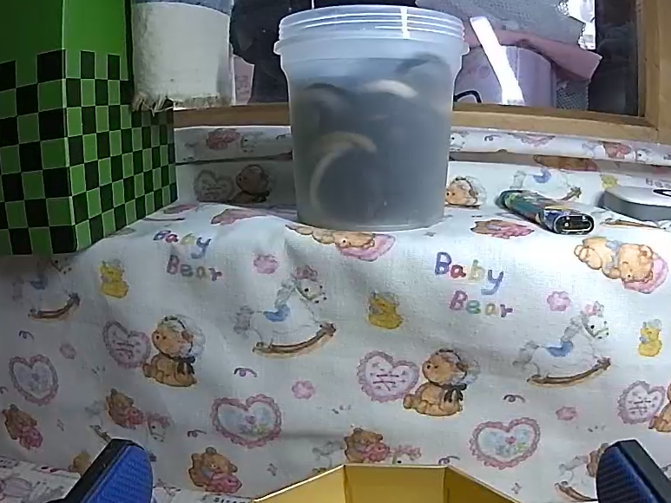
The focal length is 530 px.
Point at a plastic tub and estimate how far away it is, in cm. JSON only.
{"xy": [368, 74], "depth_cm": 22.4}
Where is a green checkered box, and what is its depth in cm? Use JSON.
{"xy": [2, 136], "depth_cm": 19.3}
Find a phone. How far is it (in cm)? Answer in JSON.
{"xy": [638, 199], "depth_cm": 26.9}
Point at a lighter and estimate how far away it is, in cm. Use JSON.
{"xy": [551, 215], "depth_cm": 25.1}
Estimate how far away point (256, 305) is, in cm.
24.0
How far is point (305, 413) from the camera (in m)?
0.254
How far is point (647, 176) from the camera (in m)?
0.330
